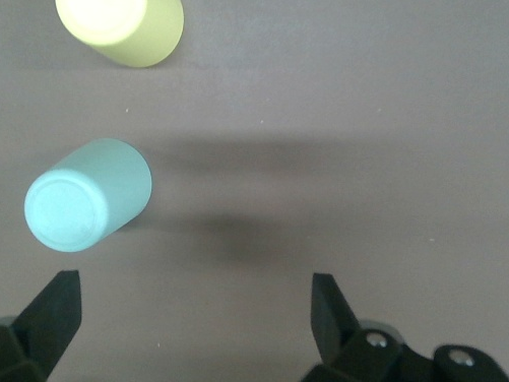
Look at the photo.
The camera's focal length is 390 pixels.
[request] If the yellow cup @ (117, 7) were pushed sideways toward the image's middle, would it go right or left?
[reply] right
[request] If this image were split down the middle into two tiles, which tile would lack the green cup @ (86, 195), right or left?
[reply] right
